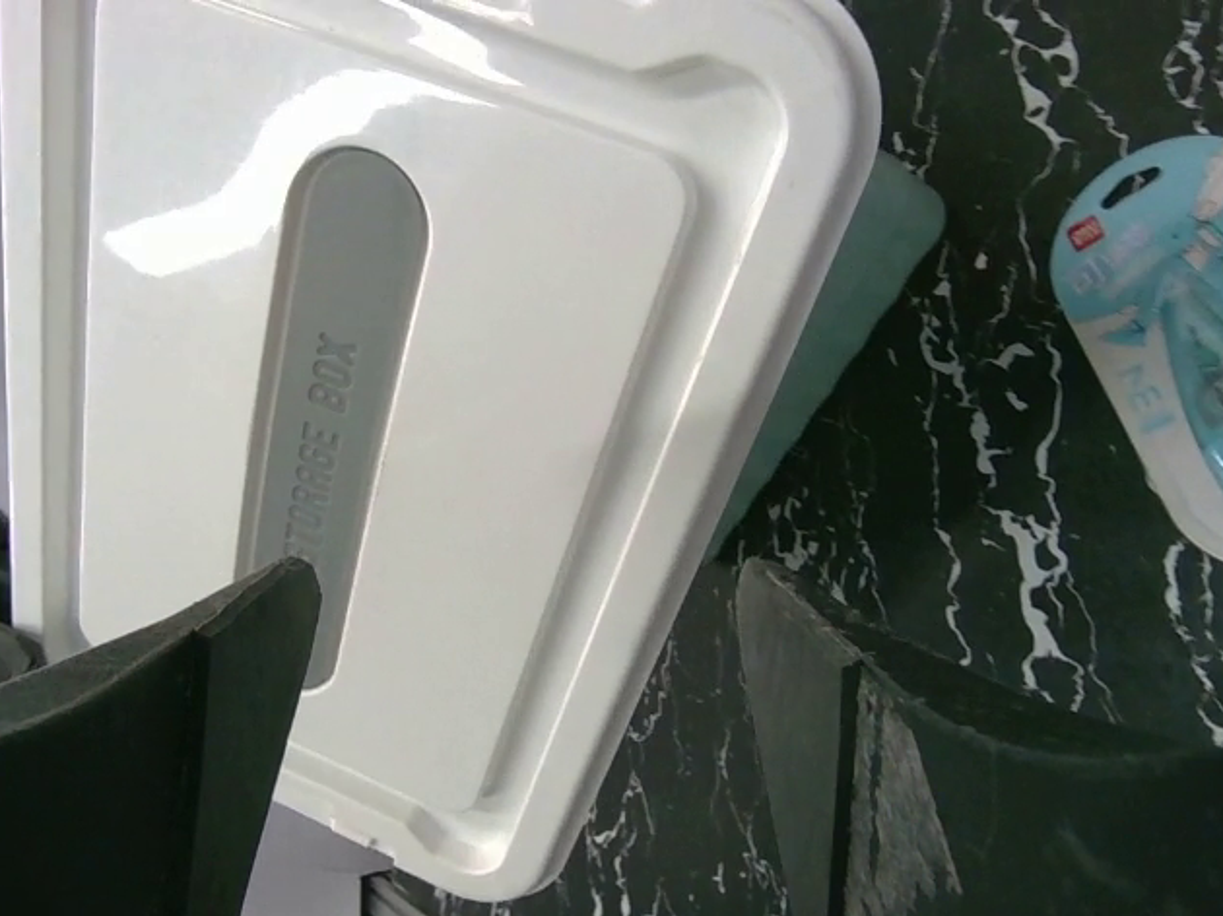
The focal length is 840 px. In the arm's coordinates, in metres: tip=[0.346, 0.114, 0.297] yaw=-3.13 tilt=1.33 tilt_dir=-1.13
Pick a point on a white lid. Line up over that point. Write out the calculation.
White lid: pixel (556, 175)
Where the gripper would land: (1216, 607)
Error right in the picture: about -0.015 m
Error up in the picture: about 0.091 m
Picture right, in the arm's axes = (cos(yaw), sin(yaw)) = (cos(-3.13), sin(-3.13)) = (-1.000, -0.012)
Picture up, in the arm's axes = (-sin(yaw), cos(yaw)) = (0.012, -1.000)
Move = error right * picture right + error up * picture up = -0.015 * (-1.000, -0.012) + 0.091 * (0.012, -1.000) = (0.016, -0.091) m
Goal = tip + move = (0.346, 0.114) + (0.016, -0.091) = (0.362, 0.023) m
Distance to move = sqrt(0.016^2 + (-0.091)^2) = 0.092 m
Lined up before moving (within 0.02 m)? 0.092 >= 0.02, so no
